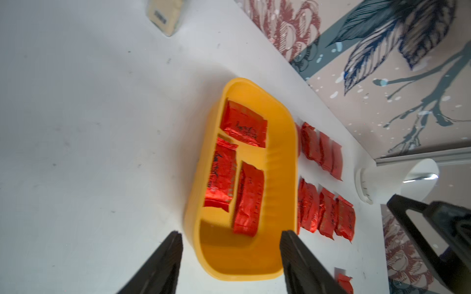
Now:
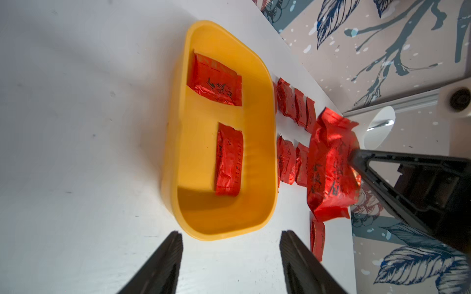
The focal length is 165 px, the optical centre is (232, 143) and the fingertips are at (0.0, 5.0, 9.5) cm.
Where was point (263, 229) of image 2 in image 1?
[277, 280]
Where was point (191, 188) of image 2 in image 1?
[211, 222]
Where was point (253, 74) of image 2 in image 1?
[278, 119]
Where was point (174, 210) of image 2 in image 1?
[194, 242]
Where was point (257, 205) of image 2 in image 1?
[274, 251]
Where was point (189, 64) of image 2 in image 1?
[223, 110]
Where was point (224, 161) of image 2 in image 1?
[244, 199]
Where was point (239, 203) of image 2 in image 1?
[255, 245]
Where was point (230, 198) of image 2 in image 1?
[247, 238]
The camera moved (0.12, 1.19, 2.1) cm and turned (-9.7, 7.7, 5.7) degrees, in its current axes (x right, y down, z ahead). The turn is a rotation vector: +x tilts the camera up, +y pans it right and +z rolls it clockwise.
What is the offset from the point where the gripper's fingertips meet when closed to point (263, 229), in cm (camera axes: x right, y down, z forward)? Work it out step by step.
Match in image 1: (277, 280)
Lens distortion: small
With the camera's turn undone = (277, 280) rotated by (9.7, -7.7, -5.7) degrees = (261, 232)
Parallax in y = 232 - 229 = 3 px, too small to triangulate
Depth ≈ 31.1 cm
Right of the camera ≈ 5.7 cm
Down from the camera ≈ 15.2 cm
Offset = (right, down, depth) - fingertips = (5.7, 15.2, 31.1) - (0.0, 5.0, 9.5) = (5.7, 10.2, 21.6) cm
Between the fingers? no
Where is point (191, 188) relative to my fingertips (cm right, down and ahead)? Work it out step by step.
Match in image 1: (211, 222)
Lens distortion: small
With the camera's turn undone = (211, 222) rotated by (9.7, -7.7, -5.7) degrees = (196, 194)
Parallax in y = 194 - 188 = 6 px, too small to triangulate
Depth ≈ 22.5 cm
Right of the camera ≈ -5.6 cm
Down from the camera ≈ 5.7 cm
Offset = (right, down, depth) - fingertips = (-5.6, 5.7, 22.5) - (0.0, 5.0, 9.5) = (-5.6, 0.7, 13.0) cm
Between the fingers? no
